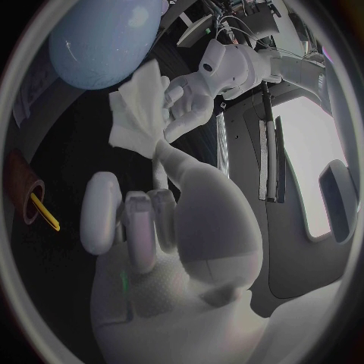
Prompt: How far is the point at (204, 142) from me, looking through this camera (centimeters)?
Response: About 145.1 centimeters.

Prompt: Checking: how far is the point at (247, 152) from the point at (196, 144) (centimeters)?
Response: The distance is about 94.4 centimeters.

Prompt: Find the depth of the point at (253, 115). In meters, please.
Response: Roughly 1.644 meters.

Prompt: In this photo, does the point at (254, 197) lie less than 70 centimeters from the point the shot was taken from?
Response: No

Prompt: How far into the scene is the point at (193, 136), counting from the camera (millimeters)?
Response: 1241 millimeters.

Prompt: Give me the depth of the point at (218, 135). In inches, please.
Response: It's roughly 77.7 inches from the lens.

